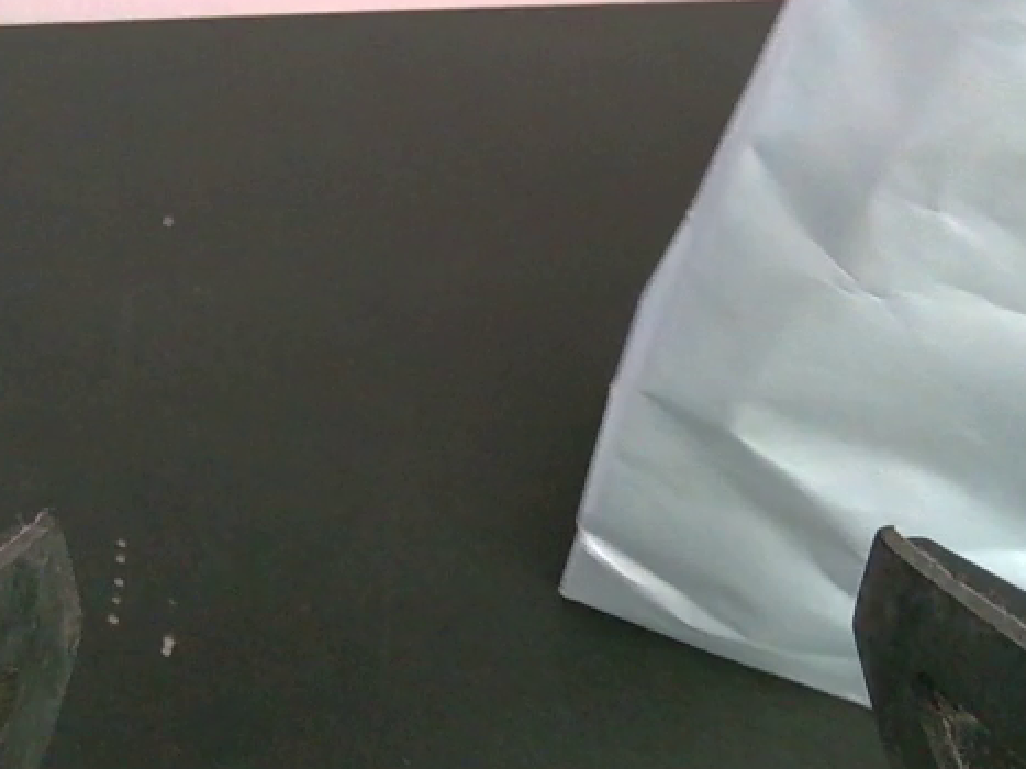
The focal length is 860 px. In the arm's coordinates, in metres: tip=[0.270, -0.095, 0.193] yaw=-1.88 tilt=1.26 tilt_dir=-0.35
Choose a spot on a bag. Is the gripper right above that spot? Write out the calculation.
Bag: at (897, 328)
Where the gripper would land: below the image
Offset right in the image ≈ 0.068 m
Offset up in the image ≈ 0.048 m
Image right, in the arm's axes = (cos(yaw), sin(yaw)) = (cos(-1.88), sin(-1.88)) = (-0.304, -0.953)
Image up, in the arm's axes = (-sin(yaw), cos(yaw)) = (0.953, -0.304)
Move = offset right × image right + offset up × image up = 0.068 × (-0.304, -0.953) + 0.048 × (0.953, -0.304) = (0.025, -0.079) m
New position = tip + move = (0.270, -0.095) + (0.025, -0.079) = (0.295, -0.174) m
Distance to move = √(0.025² + (-0.079)²) = 0.083 m
Lined up (within 0.02 m)? 0.083 ≥ 0.02, so no
